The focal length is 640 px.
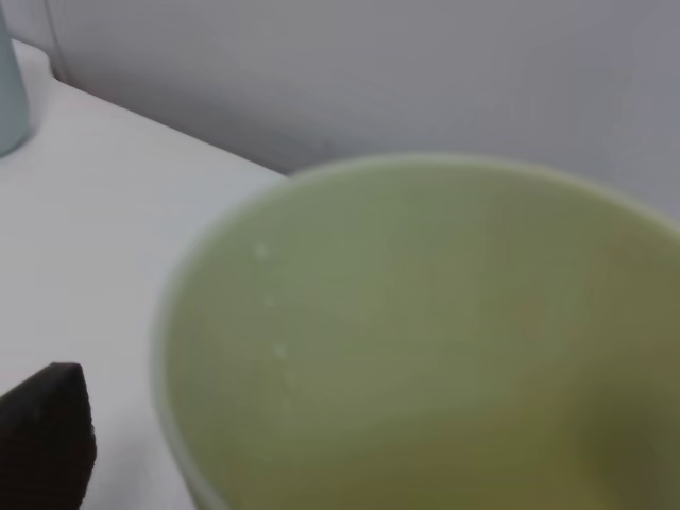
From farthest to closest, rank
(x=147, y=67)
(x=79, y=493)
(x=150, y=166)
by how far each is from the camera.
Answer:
1. (x=147, y=67)
2. (x=150, y=166)
3. (x=79, y=493)

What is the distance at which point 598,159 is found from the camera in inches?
9.80

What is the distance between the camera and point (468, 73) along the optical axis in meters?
0.27

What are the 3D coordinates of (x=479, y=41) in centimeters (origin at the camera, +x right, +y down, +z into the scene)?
(5.6, -8.6, 25.4)

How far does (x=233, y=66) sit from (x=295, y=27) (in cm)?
5.6

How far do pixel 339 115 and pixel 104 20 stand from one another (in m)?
0.17

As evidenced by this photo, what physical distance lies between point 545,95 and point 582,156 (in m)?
0.03

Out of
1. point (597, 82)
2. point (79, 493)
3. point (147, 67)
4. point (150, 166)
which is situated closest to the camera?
point (79, 493)

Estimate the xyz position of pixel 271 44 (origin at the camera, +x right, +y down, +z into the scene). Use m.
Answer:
(-0.032, -0.105, 0.313)

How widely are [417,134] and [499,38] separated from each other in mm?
59

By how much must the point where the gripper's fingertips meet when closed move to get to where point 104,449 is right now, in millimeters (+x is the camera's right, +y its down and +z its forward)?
(-66, 19, 50)

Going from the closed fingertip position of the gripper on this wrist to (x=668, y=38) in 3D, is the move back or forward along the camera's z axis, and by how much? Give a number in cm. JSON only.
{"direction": "forward", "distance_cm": 9.5}

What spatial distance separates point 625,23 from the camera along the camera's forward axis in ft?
0.72

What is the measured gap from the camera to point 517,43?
24.6 centimetres

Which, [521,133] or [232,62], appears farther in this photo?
[232,62]

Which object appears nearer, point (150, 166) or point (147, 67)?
point (150, 166)

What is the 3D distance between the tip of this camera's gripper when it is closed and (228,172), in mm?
204

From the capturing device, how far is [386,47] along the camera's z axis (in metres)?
0.28

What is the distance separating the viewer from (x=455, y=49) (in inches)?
10.33

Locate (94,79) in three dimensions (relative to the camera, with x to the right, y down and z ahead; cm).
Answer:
(-15.5, -11.5, 41.2)

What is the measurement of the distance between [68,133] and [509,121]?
0.22 metres

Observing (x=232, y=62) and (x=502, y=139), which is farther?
(x=232, y=62)

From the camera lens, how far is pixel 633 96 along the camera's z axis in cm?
23.1

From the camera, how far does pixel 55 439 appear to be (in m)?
0.10

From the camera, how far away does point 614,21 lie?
8.74 inches

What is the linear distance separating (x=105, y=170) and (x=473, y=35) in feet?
0.57

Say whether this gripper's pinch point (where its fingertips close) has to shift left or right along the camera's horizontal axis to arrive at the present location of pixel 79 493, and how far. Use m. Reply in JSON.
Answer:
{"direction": "left", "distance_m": 0.050}
